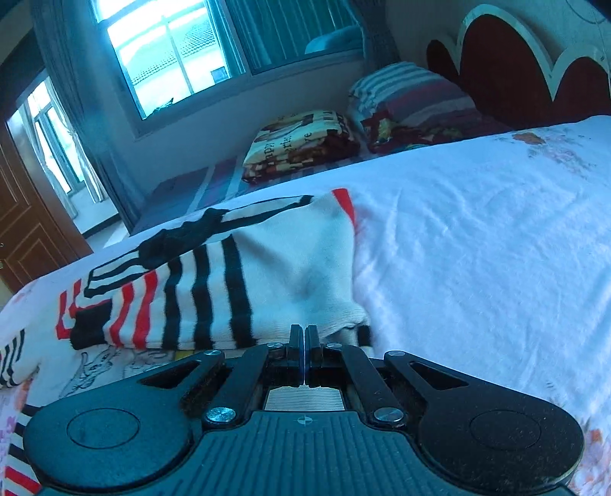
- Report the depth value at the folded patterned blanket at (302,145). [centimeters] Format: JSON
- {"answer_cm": 112.0}
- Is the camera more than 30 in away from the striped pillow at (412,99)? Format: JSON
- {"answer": true}
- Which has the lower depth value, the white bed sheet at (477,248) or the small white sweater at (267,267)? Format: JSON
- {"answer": "white bed sheet"}
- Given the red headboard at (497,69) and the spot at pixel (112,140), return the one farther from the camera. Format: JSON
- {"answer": "spot at pixel (112,140)"}
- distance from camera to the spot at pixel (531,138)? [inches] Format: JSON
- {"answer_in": 14.0}
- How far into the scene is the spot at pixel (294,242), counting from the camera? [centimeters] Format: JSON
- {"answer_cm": 28.5}
